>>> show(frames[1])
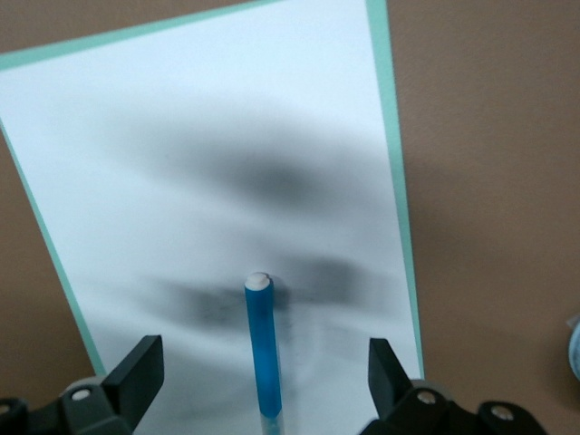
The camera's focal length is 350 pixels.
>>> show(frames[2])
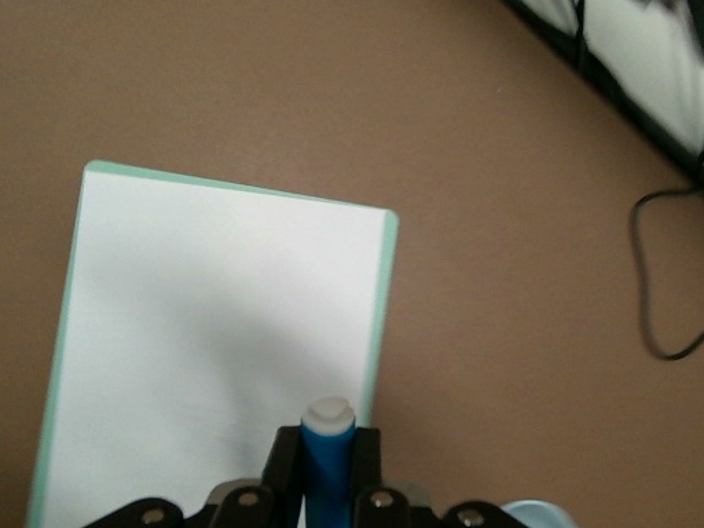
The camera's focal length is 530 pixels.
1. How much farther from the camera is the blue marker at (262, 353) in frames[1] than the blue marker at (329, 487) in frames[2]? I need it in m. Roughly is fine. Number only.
0.07
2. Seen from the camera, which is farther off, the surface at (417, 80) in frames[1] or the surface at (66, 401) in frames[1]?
surface at (417, 80) in frames[1]
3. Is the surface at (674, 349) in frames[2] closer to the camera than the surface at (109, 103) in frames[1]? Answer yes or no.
No.
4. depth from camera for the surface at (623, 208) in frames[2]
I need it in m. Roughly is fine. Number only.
0.41
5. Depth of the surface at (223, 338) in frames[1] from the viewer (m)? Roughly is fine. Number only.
0.23
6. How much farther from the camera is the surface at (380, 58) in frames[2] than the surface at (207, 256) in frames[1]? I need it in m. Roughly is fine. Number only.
0.17
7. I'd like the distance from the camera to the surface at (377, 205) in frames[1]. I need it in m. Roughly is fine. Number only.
0.21
